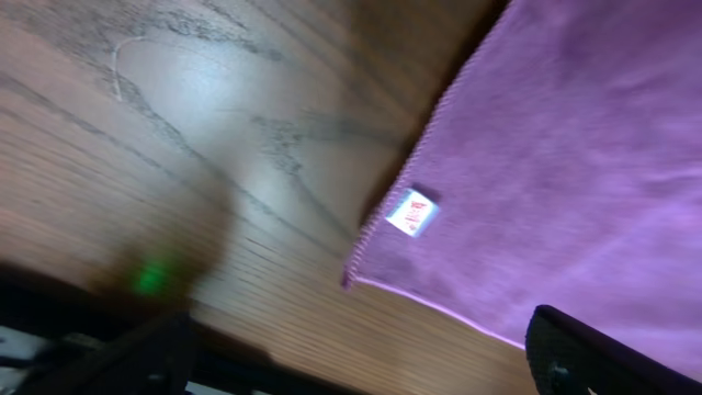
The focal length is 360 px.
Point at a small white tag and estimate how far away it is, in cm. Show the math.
Position in the image: (410, 217)
Endpoints: (400, 229), (425, 197)
Size in pixels = √((425 - 400)² + (229 - 197)²) = 41 px
True size ≈ 2.1 cm
Distance from the camera = focal length × true size / size in pixels = 360 × 2.1 / 41 = 18.4 cm
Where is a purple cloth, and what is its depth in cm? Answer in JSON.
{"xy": [554, 162], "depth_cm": 17.6}
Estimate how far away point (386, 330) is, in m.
0.25
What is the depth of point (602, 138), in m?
0.17
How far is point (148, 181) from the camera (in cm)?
18.0
